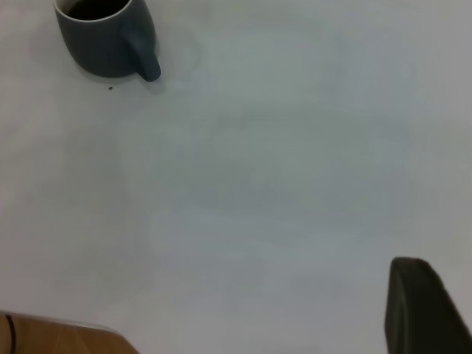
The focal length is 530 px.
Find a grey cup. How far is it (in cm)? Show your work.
Pixel: (108, 36)
Edges: (64, 41), (151, 14)
Size in the image = sqrt((151 - 64)**2 + (41 - 14)**2) = 91 px
Physical size ~ 9.2 cm
Depth = focal length * physical size / size in the image = 530 * 9.2 / 91 = 53.6 cm
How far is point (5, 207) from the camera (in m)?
0.51
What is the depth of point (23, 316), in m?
0.46
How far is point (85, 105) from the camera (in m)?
0.56
